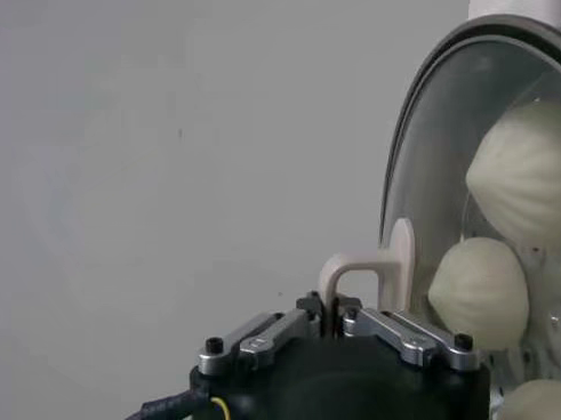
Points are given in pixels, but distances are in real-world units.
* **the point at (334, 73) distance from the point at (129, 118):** 11.1 inches
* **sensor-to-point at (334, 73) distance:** 19.9 inches
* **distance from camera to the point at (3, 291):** 21.8 inches
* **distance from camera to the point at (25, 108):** 20.7 inches
